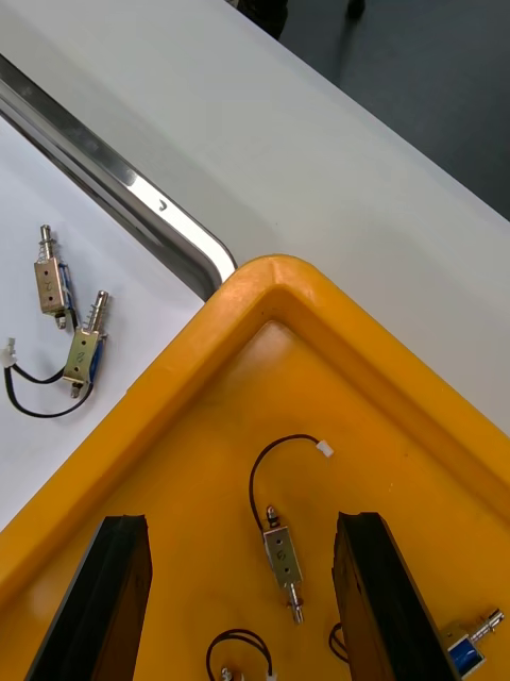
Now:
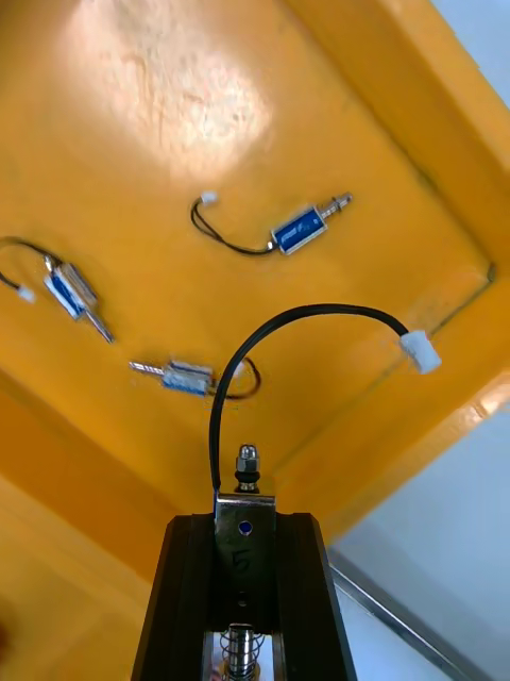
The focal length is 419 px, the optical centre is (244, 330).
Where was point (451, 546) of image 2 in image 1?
out of view
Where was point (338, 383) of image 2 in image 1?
out of view
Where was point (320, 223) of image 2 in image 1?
[472, 655]
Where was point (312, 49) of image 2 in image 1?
[433, 468]
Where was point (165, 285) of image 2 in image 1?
out of view
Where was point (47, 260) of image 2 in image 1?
out of view
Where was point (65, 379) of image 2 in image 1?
out of view
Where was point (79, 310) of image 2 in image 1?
out of view
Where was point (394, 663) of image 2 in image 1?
out of view
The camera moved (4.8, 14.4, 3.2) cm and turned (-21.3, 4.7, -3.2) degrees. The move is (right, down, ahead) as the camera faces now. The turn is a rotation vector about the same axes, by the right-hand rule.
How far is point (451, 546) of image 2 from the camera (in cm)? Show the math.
In image 1: out of view, so can't triangulate
Depth ~ 32.2 cm
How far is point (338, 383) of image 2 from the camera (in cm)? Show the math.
In image 1: out of view, so can't triangulate
Depth ~ 27.9 cm
